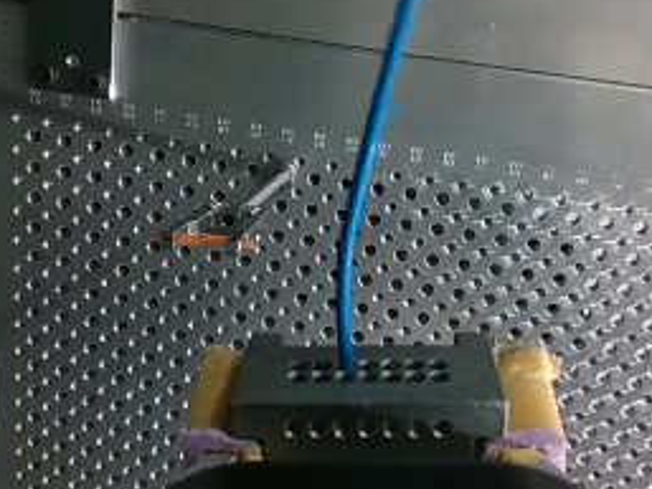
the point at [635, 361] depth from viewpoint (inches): 18.7
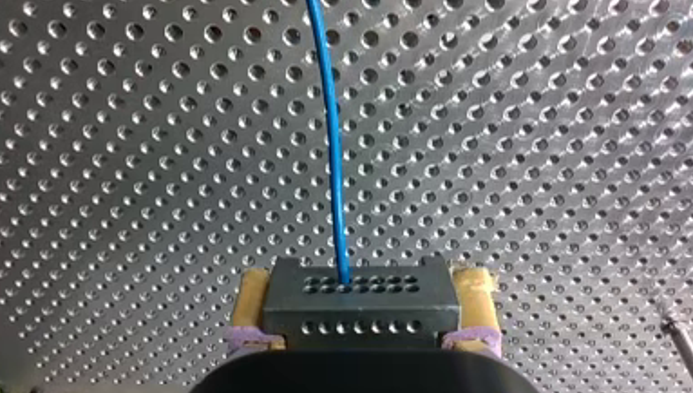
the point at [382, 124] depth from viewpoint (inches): 12.3
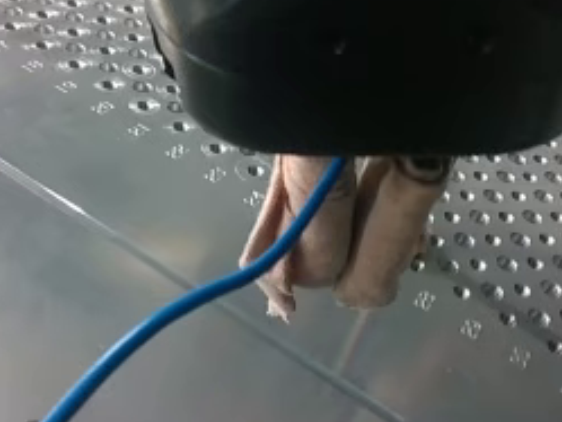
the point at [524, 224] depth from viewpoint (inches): 12.1
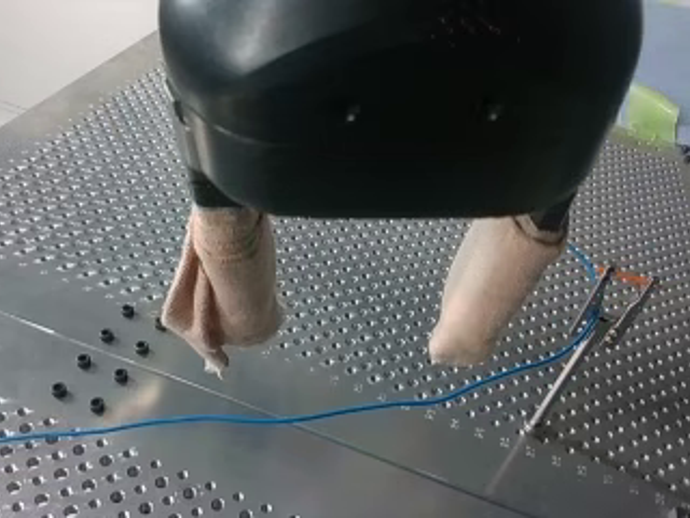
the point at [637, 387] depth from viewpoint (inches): 23.0
